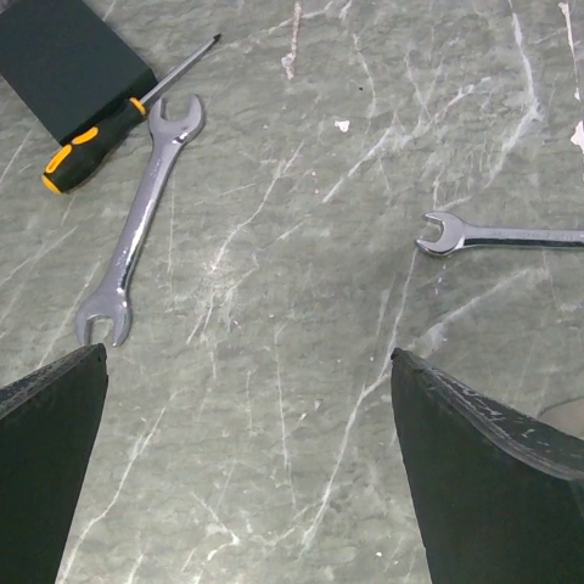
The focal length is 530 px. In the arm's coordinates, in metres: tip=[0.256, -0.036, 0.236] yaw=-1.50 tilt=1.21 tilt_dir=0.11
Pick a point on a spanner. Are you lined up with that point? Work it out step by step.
Spanner: pixel (174, 133)
Where the gripper would land, going straight down: (297, 424)
Error right in the picture ≈ -0.101 m
Error up in the picture ≈ 0.237 m
Picture right, in the arm's axes = (cos(yaw), sin(yaw)) = (cos(-1.50), sin(-1.50)) = (0.071, -0.997)
Picture up, in the arm's axes = (-sin(yaw), cos(yaw)) = (0.997, 0.071)
Move = error right × picture right + error up × picture up = -0.101 × (0.071, -0.997) + 0.237 × (0.997, 0.071) = (0.229, 0.118) m
Goal = tip + move = (0.256, -0.036) + (0.229, 0.118) = (0.485, 0.082) m
Length of the move = √(0.229² + 0.118²) = 0.258 m
Lined up (within 0.02 m)? 0.258 ≥ 0.02, so no
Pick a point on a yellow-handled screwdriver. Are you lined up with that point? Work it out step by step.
Yellow-handled screwdriver: pixel (78, 158)
Where the gripper would land, going straight down: (297, 424)
Error right in the picture ≈ -0.175 m
Error up in the picture ≈ 0.207 m
Picture right, in the arm's axes = (cos(yaw), sin(yaw)) = (cos(-1.50), sin(-1.50)) = (0.071, -0.997)
Picture up, in the arm's axes = (-sin(yaw), cos(yaw)) = (0.997, 0.071)
Move = error right × picture right + error up × picture up = -0.175 × (0.071, -0.997) + 0.207 × (0.997, 0.071) = (0.194, 0.189) m
Goal = tip + move = (0.256, -0.036) + (0.194, 0.189) = (0.450, 0.153) m
Length of the move = √(0.194² + 0.189²) = 0.271 m
Lined up (within 0.02 m)? 0.271 ≥ 0.02, so no
